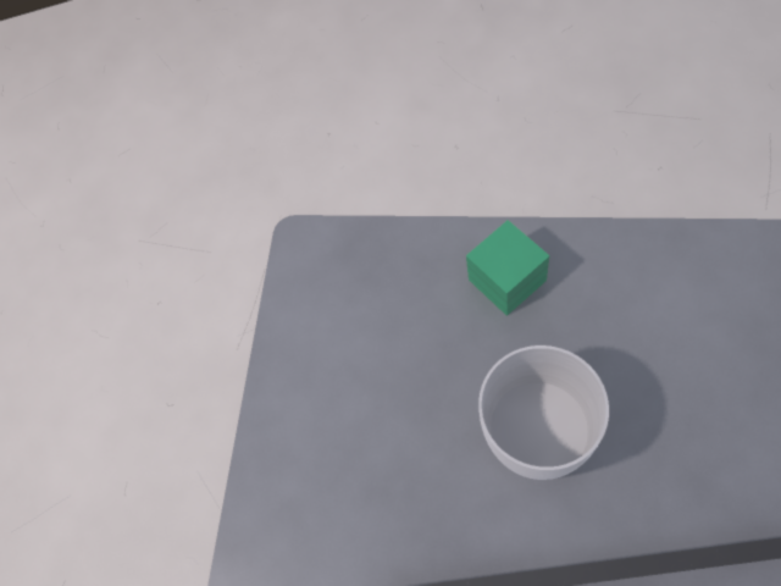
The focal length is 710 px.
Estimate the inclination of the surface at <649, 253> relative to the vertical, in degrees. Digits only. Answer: 90
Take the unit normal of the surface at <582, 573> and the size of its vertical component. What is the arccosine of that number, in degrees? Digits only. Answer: 0
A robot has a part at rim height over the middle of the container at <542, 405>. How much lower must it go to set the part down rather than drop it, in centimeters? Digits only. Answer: 4.3
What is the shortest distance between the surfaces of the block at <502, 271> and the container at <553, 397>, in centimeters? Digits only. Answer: 3.6
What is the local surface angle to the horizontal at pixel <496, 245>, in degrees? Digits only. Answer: 0
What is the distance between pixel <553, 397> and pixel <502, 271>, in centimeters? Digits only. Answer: 6.9
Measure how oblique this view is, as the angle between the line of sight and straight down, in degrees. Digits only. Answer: 26
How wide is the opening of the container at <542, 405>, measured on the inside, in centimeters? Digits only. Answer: 5.4
